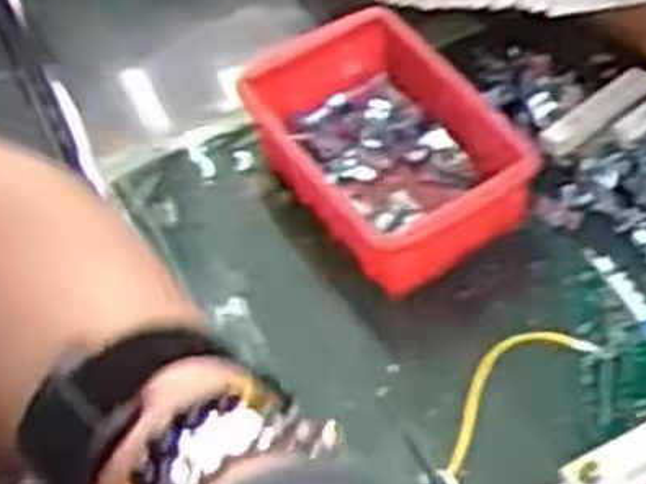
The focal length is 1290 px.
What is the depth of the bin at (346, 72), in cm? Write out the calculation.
Edges: (295, 39), (482, 248)
Actual span ≈ 14.7 cm
Apparent span = √((482 - 295)² + (248 - 39)²) = 280 px
Distance = focal length × actual span / apparent span = 1290 × 14.7 / 280 = 67.7 cm
